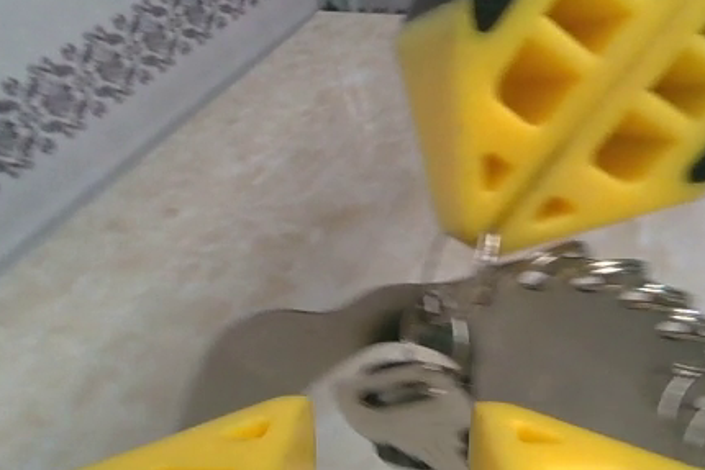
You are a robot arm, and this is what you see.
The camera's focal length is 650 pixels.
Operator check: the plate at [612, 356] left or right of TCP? right
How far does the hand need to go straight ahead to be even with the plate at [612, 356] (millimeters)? 25
